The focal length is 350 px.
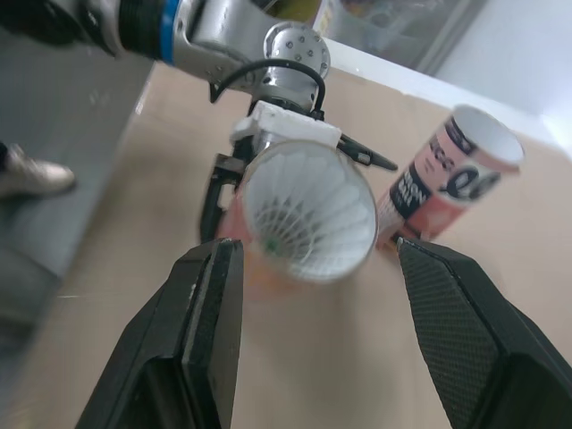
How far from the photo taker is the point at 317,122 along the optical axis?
23.2 cm

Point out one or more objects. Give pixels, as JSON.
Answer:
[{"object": "shuttlecock", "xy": [309, 215]}]

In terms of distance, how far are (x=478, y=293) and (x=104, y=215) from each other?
275mm

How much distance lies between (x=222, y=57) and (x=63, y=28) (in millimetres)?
120

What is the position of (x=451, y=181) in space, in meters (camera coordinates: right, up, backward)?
(0.136, 0.028, -0.285)

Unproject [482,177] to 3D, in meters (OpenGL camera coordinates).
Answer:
(0.156, 0.031, -0.276)

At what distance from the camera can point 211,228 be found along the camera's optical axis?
21.8cm

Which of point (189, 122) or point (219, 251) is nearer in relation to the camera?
point (219, 251)

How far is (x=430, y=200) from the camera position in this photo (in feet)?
0.994

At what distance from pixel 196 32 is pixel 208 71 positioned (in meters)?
0.029

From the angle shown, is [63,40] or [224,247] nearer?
[224,247]

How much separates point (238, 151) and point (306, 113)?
6.5 centimetres

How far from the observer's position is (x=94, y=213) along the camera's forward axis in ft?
0.894

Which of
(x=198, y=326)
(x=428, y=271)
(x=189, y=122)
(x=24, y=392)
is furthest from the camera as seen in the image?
(x=189, y=122)

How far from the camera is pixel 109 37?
0.867 feet

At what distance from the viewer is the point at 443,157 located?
0.923 feet

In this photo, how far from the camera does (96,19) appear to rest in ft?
0.829

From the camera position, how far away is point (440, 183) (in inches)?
11.47
